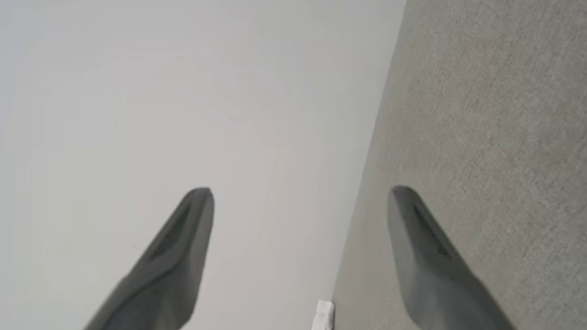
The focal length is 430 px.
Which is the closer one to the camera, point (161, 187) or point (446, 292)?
point (446, 292)

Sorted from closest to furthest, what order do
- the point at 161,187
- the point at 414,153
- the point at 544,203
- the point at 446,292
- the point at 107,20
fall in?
the point at 446,292 < the point at 544,203 < the point at 414,153 < the point at 107,20 < the point at 161,187

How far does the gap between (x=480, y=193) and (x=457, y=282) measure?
0.162 meters

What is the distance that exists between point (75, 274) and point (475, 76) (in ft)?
2.383

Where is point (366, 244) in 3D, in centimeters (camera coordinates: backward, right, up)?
(-44.0, 7.3, -7.9)

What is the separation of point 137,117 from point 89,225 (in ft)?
0.698

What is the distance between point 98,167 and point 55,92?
12.5cm

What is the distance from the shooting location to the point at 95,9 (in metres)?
0.517

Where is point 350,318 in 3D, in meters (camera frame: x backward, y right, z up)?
(-0.486, 0.063, -0.168)

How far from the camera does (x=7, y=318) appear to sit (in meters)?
0.784

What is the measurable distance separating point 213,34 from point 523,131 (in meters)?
0.440

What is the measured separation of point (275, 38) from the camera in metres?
0.558

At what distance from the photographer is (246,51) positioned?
22.21 inches

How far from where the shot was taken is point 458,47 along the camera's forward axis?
0.842 feet

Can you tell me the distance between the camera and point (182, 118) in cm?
60.9

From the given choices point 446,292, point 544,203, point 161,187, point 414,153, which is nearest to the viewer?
point 446,292

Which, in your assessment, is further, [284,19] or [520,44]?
[284,19]

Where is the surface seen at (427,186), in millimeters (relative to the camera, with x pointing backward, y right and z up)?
(-288, 90, -14)

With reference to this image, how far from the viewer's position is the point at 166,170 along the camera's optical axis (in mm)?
651

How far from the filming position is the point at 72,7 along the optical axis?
513mm

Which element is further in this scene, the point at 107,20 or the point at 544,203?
the point at 107,20

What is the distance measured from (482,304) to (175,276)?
0.056 metres

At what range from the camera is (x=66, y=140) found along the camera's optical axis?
606 mm
